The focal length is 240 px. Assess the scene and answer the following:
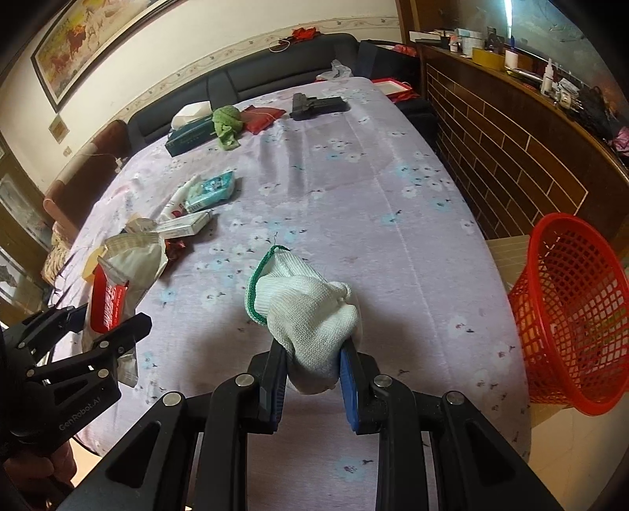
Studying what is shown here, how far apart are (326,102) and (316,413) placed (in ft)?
1.666

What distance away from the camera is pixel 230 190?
0.310 meters

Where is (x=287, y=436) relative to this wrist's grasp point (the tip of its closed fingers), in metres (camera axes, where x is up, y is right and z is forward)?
(-0.089, -0.019, 0.022)

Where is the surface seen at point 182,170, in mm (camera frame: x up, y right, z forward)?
(212, -267, 424)

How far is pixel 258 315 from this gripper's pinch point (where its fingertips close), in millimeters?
36

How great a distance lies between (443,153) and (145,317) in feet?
3.685

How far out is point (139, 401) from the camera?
0.601ft

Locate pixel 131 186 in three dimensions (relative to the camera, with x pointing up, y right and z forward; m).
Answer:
(0.222, -0.468, 0.475)

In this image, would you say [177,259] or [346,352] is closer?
[346,352]

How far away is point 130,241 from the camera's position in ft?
0.454

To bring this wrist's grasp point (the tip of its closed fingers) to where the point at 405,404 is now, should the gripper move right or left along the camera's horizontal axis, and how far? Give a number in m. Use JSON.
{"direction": "right", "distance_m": 0.028}

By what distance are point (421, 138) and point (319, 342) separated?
0.354 meters

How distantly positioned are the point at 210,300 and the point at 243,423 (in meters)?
0.191

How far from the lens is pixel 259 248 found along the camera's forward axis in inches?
10.00

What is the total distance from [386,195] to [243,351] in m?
0.217

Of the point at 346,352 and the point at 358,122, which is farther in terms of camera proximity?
the point at 358,122

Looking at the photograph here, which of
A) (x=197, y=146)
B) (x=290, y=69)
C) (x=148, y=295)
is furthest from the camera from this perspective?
(x=290, y=69)

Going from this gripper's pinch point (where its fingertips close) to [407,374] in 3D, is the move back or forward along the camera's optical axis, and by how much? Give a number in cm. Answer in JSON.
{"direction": "forward", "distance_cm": 2.6}

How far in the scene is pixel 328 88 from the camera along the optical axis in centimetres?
49.6

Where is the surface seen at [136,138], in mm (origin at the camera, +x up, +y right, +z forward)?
(1024, -1347, 1297)

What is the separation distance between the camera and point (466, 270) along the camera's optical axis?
0.183 m

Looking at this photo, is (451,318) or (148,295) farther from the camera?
(148,295)

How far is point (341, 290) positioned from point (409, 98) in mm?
1114

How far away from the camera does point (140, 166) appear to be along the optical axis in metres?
0.549

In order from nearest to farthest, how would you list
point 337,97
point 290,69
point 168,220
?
1. point 168,220
2. point 337,97
3. point 290,69

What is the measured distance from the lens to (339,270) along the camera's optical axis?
216 millimetres

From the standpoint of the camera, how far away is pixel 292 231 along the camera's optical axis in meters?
0.254
